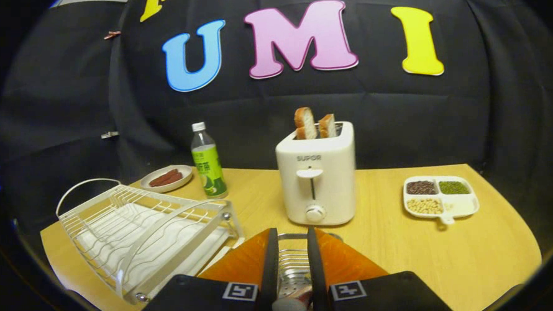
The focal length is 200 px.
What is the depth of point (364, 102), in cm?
57.8
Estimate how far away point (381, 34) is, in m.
0.49
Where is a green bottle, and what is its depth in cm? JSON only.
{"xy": [204, 149], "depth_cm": 42.6}
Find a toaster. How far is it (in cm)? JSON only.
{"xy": [315, 160], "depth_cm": 28.3}
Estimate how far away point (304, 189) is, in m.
0.30
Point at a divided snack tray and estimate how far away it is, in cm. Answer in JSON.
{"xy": [458, 205], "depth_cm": 27.0}
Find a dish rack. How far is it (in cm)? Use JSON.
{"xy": [138, 234], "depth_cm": 29.0}
